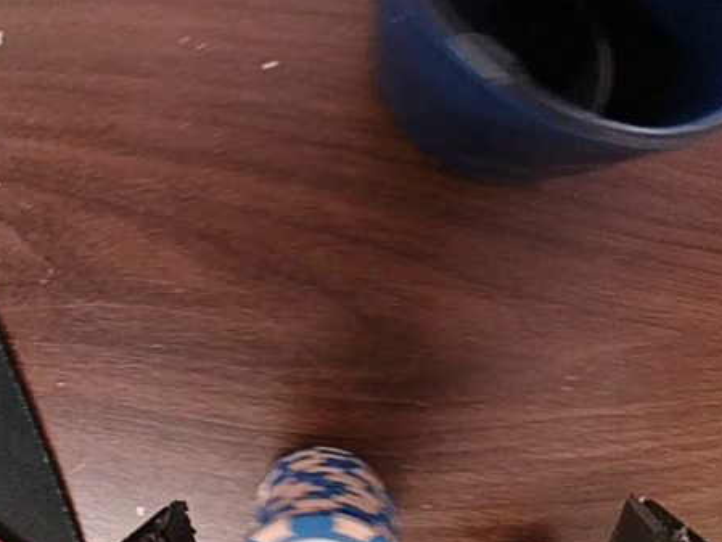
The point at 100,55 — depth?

158 millimetres

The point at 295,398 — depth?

163 millimetres

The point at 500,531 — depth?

167 millimetres

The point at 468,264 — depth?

164 millimetres

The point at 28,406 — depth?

158 millimetres

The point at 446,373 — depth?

165 millimetres

